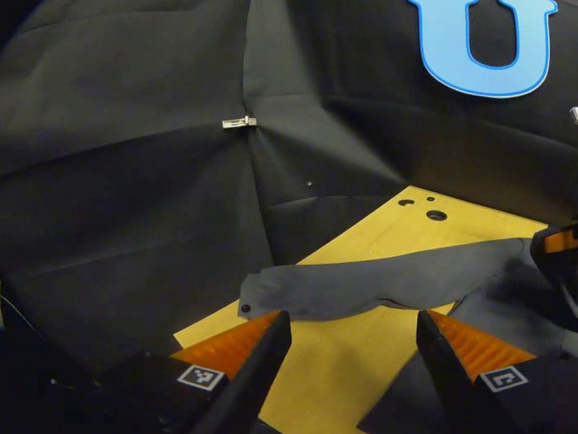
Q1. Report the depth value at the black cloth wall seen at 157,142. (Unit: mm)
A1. 561 mm

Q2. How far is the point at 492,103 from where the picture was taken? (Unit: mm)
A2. 388 mm

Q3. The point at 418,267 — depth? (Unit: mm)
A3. 420 mm

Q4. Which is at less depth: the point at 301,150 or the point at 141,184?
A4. the point at 141,184

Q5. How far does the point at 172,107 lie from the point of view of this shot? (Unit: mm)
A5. 552 mm

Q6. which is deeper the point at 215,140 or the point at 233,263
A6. the point at 233,263

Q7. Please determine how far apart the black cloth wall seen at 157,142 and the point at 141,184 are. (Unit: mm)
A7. 115 mm

